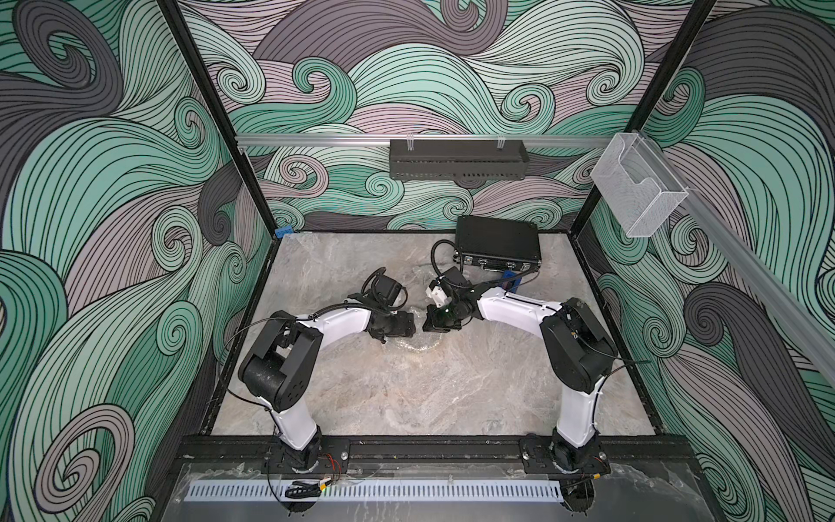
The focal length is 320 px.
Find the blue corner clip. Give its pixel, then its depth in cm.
(280, 232), 124.5 cm
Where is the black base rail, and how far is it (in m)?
(263, 446), 0.760 m
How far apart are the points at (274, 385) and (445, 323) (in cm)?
46.4
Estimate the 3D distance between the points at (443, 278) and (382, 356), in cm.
32.0
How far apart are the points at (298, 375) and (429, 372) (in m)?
0.49
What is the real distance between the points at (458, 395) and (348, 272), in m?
0.55
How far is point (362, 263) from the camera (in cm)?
114.4
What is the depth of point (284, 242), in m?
1.21
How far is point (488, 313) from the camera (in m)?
0.67
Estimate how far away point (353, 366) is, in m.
0.90
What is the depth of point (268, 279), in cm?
110.1
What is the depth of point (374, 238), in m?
1.23
